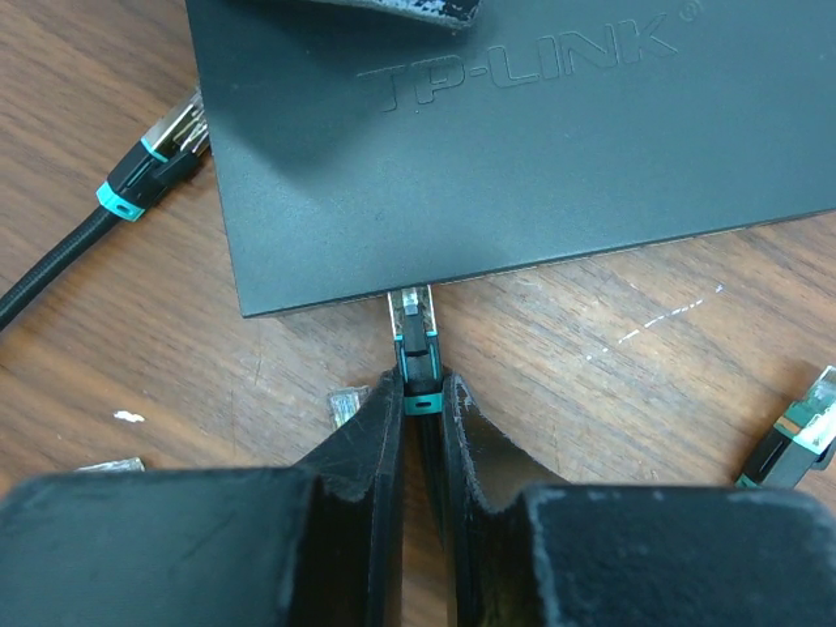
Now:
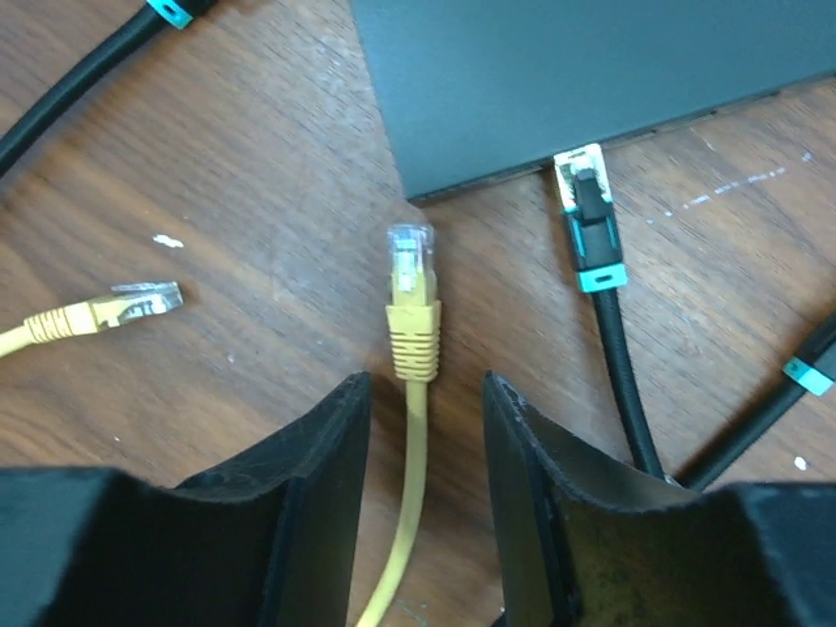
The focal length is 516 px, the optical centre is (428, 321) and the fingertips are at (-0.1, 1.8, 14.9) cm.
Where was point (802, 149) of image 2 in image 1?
[714, 282]
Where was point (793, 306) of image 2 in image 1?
[733, 423]
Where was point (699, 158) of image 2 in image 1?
[625, 297]
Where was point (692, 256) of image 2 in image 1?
[633, 386]
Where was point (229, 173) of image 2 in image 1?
[186, 346]
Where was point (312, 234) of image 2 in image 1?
[272, 398]
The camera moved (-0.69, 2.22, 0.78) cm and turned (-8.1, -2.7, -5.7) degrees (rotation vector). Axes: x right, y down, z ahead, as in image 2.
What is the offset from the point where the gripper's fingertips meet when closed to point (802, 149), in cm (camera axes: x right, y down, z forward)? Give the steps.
Match in image 1: (714, 282)
Lens distortion: small
Corrected for the turn = (714, 282) rotated by (8.1, 2.7, 5.7) degrees = (758, 237)
Parallax in y = 237 - 149 = 88 px
Pixels from centre = 237 - 321 = -84 px
Depth = (focal length × move down - pixels from centre × move ahead) / parallax = (516 × 2.22 - (-84) × 0.78) / 88 = (1145.52 - (-65.52)) / 88 = 1211.04 / 88 = 13.8 cm
Right of the camera ≈ 10.2 cm
Down from the camera ≈ -4.7 cm
From the fingertips = (right, down, depth) - fingertips = (10.2, -4.7, 13.8) - (-0.1, 1.8, 14.9) = (10.3, -6.5, -1.1) cm
Between the fingers? no
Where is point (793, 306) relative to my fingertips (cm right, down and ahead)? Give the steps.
Match in image 1: (733, 423)
Lens distortion: small
Corrected for the turn = (733, 423) rotated by (8.1, 2.7, 5.7) degrees = (751, 382)
Parallax in y = 382 - 306 = 76 px
Pixels from centre = 382 - 321 = 61 px
Depth = (focal length × move down - pixels from centre × move ahead) / parallax = (516 × 2.22 - 61 × 0.78) / 76 = (1145.52 - 47.58) / 76 = 1097.94 / 76 = 14.4 cm
Right of the camera = (x - centre x) × depth / focal length = (793 - 428) × 14.4 / 516 = 10.2 cm
Down from the camera = (y - centre y) × depth / focal length = (306 - 321) × 14.4 / 516 = -0.4 cm
From the fingertips = (right, down, depth) - fingertips = (10.2, -0.4, 14.4) - (-0.1, 1.8, 14.9) = (10.3, -2.2, -0.5) cm
Between the fingers? no
